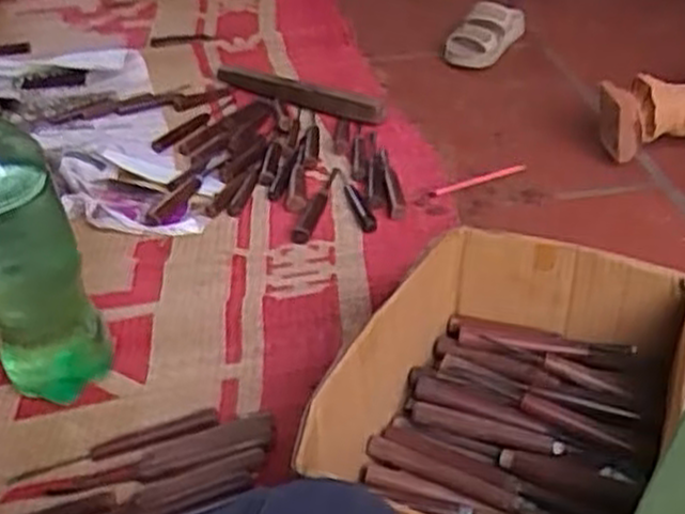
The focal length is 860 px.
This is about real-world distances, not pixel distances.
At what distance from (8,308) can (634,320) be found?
21.80 inches

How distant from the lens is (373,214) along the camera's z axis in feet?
3.537

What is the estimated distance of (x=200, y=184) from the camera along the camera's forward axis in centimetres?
115.0

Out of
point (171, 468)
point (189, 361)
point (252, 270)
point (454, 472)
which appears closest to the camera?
point (454, 472)

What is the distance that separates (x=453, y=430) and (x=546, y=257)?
7.12 inches

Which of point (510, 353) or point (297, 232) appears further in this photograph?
point (297, 232)

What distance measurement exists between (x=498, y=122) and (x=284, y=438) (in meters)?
0.635

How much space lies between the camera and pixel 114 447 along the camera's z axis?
80.1 cm

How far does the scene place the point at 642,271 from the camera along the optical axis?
73.6cm

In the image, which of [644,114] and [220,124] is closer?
[644,114]

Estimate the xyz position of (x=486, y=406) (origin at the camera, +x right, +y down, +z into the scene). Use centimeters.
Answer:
(12.5, 12.9, 73.9)

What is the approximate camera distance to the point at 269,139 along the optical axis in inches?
48.74

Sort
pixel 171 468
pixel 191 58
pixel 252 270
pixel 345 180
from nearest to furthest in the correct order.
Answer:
1. pixel 171 468
2. pixel 252 270
3. pixel 345 180
4. pixel 191 58

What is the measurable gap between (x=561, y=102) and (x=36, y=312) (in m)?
0.863

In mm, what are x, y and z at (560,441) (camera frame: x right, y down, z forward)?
(180, 153, 708)

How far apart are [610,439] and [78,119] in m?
0.939

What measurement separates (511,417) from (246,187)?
1.806ft

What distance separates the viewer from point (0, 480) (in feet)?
2.539

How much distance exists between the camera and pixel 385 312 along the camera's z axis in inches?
27.56

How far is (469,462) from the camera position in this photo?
706mm

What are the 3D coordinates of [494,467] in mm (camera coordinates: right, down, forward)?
(124, 172, 701)

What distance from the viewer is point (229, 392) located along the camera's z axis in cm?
85.8

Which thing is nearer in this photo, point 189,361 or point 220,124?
point 189,361
